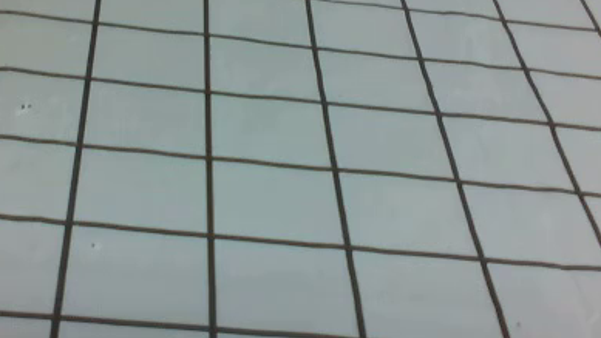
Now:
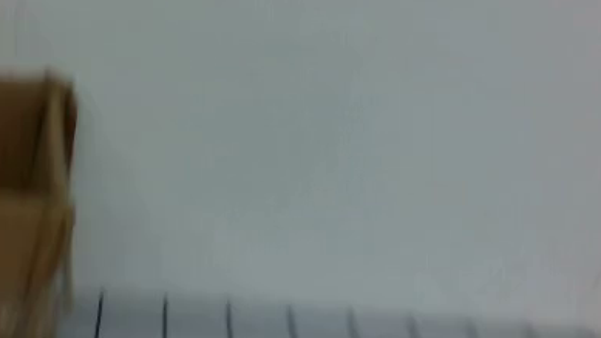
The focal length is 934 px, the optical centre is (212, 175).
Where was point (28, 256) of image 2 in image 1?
out of view
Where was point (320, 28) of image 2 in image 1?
out of view
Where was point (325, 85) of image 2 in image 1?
out of view
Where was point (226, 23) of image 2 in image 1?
out of view
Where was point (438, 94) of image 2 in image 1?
out of view
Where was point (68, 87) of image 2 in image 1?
out of view
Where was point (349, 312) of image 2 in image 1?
out of view
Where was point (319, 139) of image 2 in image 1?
out of view
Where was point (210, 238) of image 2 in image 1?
out of view
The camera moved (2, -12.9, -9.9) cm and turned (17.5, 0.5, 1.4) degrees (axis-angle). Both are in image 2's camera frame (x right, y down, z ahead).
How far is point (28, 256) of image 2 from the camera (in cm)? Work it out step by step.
In image 1: out of view, so can't triangulate
Depth ≈ 46.3 cm
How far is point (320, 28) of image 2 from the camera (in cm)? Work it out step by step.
In image 1: out of view, so can't triangulate
Depth ≈ 61.4 cm
